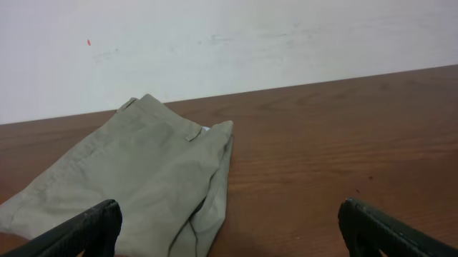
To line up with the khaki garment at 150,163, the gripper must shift left.
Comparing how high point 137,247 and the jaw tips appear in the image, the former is lower.
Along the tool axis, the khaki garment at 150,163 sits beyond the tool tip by 21 centimeters.
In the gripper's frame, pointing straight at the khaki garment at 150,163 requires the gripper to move down.
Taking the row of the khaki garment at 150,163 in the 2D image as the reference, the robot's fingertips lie below it.
